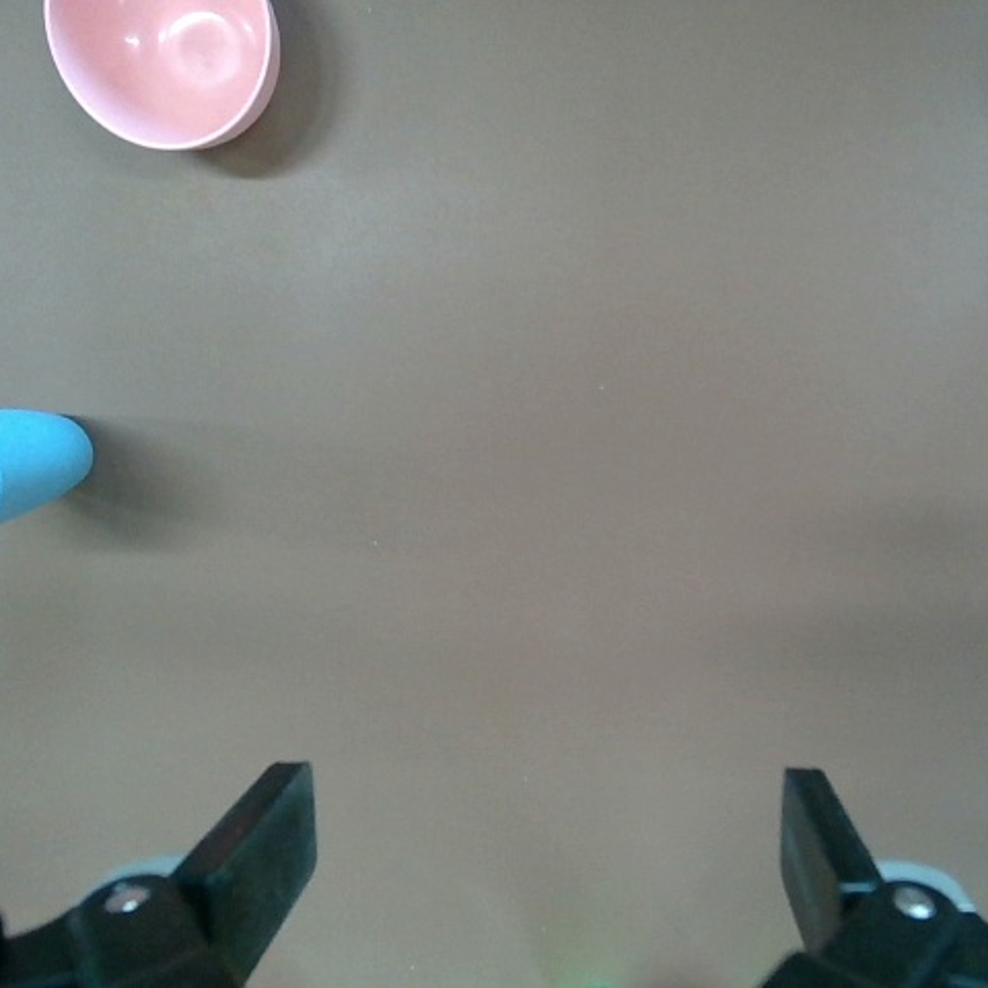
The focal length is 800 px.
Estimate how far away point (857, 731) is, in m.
0.61
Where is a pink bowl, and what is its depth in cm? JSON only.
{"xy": [171, 73], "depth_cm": 51.2}
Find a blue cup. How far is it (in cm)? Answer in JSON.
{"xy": [11, 457], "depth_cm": 49.4}
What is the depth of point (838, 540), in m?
0.58
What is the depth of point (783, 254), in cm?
53.7
